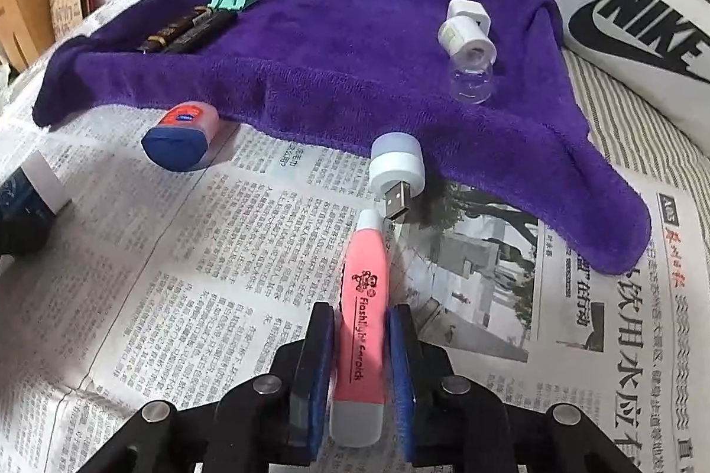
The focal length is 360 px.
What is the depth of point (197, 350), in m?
0.12
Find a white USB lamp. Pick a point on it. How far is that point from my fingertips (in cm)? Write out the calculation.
Where the fingertips would meet: at (364, 322), depth: about 12.9 cm
White USB lamp: at (396, 172), depth: about 14.1 cm
Forward = object depth - fingertip depth = 14.1 - 12.9 = 1.2 cm
Right of the fingertips: about 1.3 cm
Down from the fingertips: about -5.6 cm
Distance = sqrt(forward^2 + right^2 + down^2) = sqrt(1.2^2 + 1.3^2 + (-5.6)^2) = 5.9 cm
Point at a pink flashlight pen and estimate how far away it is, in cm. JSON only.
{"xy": [363, 335], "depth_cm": 11.3}
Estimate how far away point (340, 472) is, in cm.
9.4
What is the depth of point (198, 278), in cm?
13.5
